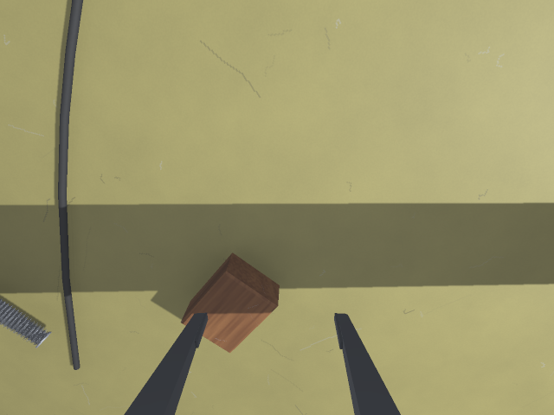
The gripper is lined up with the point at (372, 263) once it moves fifty-eight millimetres right and nine millimetres up.
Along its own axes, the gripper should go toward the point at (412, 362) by ninety-two millimetres right and sixty-seven millimetres down.
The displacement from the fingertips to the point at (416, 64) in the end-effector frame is sixty-six millimetres right, one hundred fifteen millimetres up and thirty-four millimetres forward.
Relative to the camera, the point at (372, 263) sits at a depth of one hundred ninety millimetres.
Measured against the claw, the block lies left.
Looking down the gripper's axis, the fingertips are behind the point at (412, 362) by thirty-nine millimetres.
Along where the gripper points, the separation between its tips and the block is seventeen millimetres.
